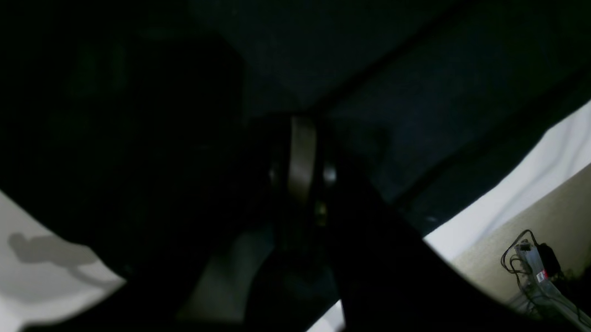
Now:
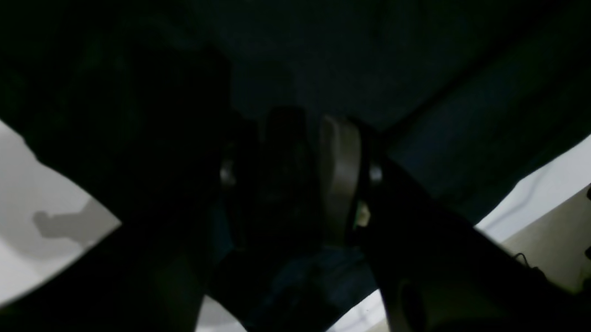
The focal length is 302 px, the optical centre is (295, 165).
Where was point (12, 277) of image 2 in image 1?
out of view
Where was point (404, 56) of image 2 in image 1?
out of view
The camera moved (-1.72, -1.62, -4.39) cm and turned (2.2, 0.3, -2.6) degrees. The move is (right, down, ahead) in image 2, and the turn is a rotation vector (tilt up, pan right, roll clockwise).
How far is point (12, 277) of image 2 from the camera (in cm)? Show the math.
Match in image 1: out of view, so can't triangulate
Depth ≈ 17.0 cm
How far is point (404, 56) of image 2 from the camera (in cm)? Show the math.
Match in image 1: out of view, so can't triangulate
Depth ≈ 16.1 cm
